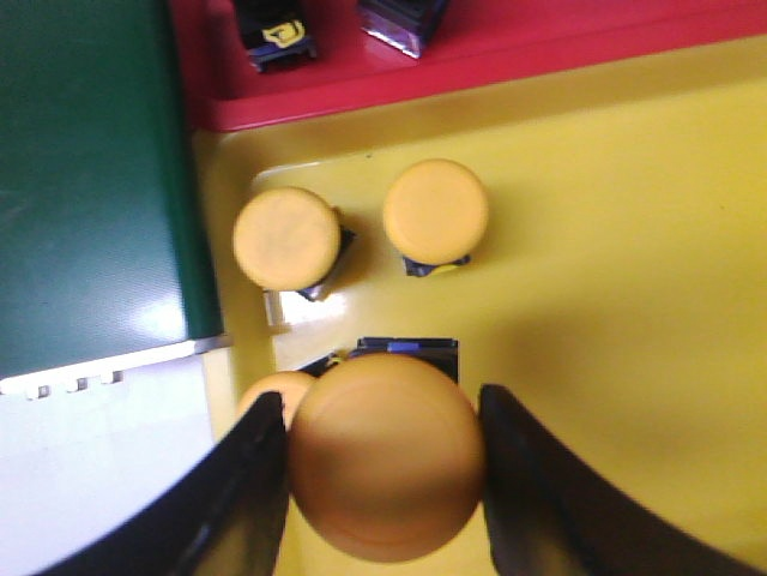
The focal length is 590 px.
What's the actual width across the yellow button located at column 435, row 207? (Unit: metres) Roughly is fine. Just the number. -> 0.04
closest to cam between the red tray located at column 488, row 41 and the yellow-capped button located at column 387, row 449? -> yellow-capped button
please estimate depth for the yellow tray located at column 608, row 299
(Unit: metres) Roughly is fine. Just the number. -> 0.28
